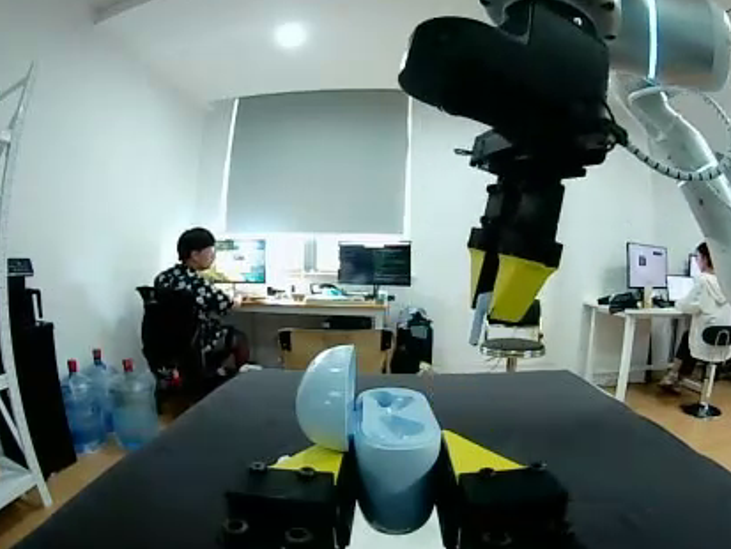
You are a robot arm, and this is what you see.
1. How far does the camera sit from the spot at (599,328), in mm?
2473mm
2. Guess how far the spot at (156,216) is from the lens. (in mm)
2511mm
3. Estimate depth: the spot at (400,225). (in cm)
289.6cm
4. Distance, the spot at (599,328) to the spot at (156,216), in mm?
3517mm
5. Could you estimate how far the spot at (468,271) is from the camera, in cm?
284.5cm
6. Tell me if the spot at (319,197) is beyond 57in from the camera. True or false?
true
